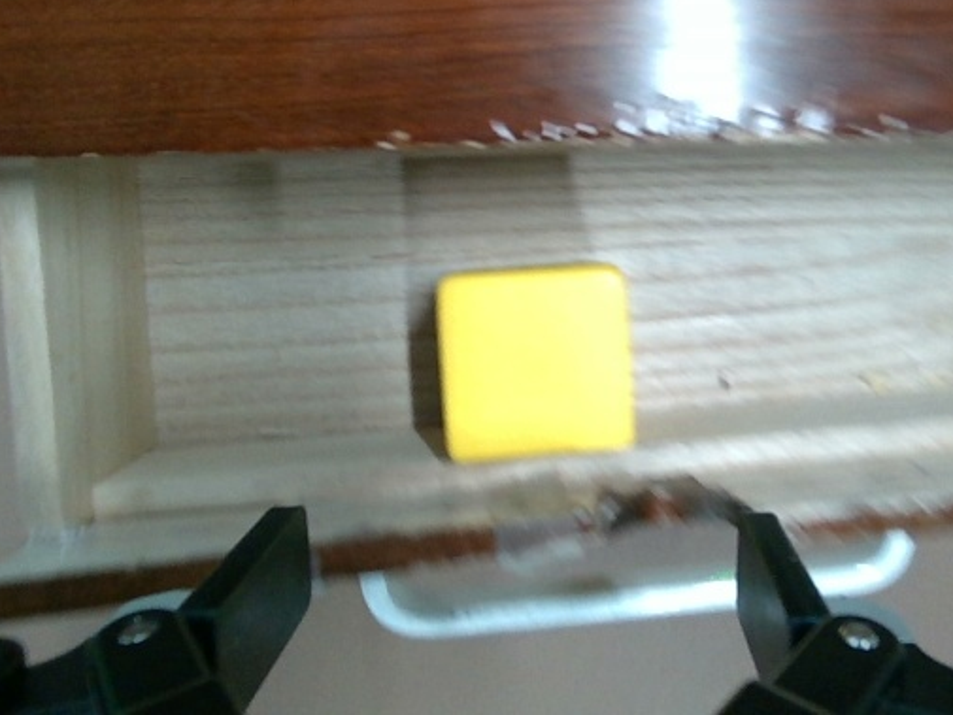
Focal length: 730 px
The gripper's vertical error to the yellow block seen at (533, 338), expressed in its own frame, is 4 centimetres up.
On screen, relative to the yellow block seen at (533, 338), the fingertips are lower.
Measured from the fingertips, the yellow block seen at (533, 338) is 5 centimetres away.
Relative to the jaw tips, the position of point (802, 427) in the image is higher.
